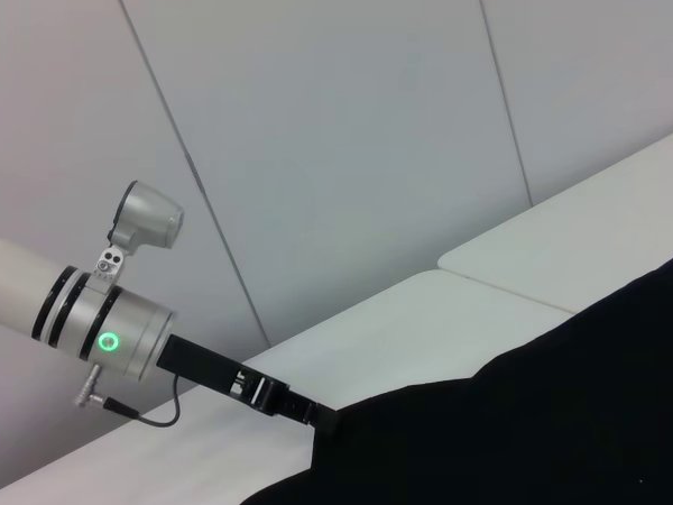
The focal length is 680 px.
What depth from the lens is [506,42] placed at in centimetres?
82.8

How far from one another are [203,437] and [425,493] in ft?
0.824

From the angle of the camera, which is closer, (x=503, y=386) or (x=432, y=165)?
(x=503, y=386)

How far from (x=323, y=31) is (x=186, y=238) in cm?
27.6

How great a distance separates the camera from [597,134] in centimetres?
90.7

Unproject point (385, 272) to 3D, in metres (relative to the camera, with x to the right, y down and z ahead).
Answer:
(0.062, 0.025, 0.856)

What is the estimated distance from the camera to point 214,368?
467mm

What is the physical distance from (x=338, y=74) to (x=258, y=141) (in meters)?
0.119

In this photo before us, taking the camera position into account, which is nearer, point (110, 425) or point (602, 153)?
point (110, 425)

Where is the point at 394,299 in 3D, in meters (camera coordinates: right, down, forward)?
(0.064, 0.052, 0.756)

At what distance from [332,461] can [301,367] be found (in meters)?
0.180

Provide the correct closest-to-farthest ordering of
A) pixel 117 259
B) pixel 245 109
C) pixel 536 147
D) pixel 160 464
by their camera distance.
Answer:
pixel 117 259 < pixel 160 464 < pixel 245 109 < pixel 536 147

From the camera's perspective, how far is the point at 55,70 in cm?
67.9

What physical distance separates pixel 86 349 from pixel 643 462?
0.344m

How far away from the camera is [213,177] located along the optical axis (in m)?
0.759

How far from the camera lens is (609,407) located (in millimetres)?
460

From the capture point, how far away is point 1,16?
0.651 meters

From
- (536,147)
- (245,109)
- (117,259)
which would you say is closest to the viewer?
(117,259)

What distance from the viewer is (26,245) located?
2.325 ft

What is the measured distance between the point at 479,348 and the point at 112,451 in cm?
35.9

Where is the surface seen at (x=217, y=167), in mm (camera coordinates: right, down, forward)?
(-133, -94, 757)

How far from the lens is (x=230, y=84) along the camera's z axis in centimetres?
73.8
